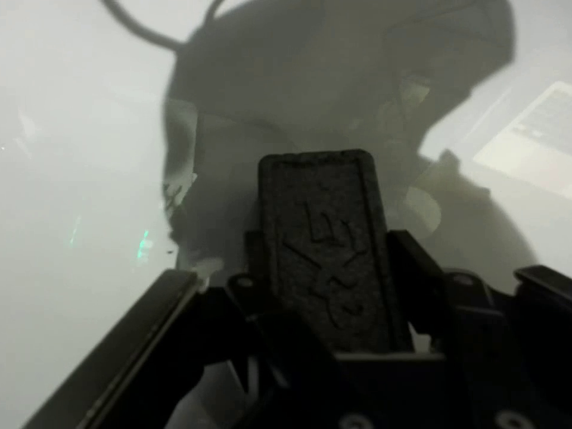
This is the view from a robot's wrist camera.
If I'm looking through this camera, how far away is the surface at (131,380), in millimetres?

~84 millimetres

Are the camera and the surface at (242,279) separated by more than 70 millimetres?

Yes

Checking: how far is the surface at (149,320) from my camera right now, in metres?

~0.10 metres

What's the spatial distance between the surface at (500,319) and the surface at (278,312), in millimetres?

~51 millimetres

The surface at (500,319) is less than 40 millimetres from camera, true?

No

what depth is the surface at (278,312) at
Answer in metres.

~0.10 metres

